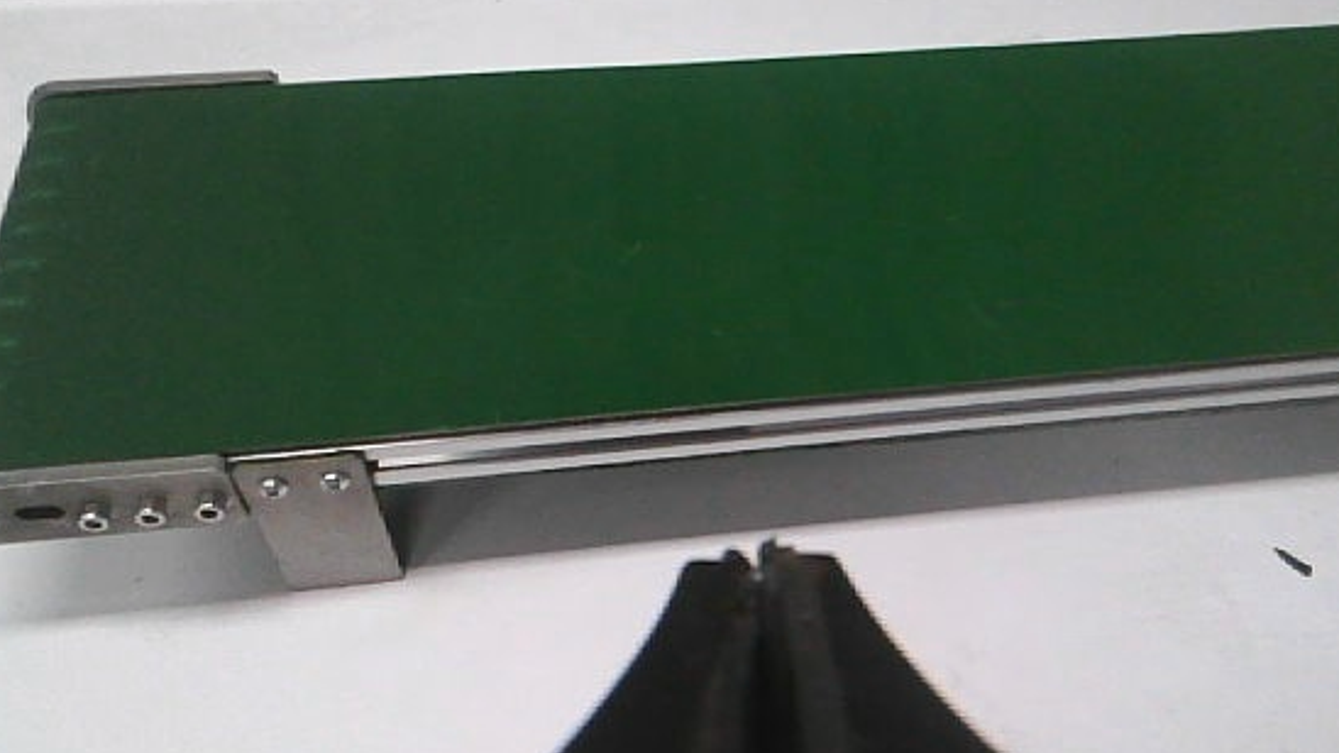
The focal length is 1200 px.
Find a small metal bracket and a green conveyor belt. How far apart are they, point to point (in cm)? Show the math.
Small metal bracket: pixel (313, 507), depth ~ 33.6 cm
Green conveyor belt: pixel (238, 267), depth ~ 35.9 cm
Offset across the image ~ 7.5 cm
Depth offset = 35.9 - 33.6 = 2.3 cm
Distance = sqrt(offset across the image**2 + depth offset**2) = sqrt(7.5**2 + 2.3**2) = 7.8 cm
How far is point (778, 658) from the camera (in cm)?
10.3
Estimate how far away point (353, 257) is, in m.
0.364
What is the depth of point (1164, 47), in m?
0.446
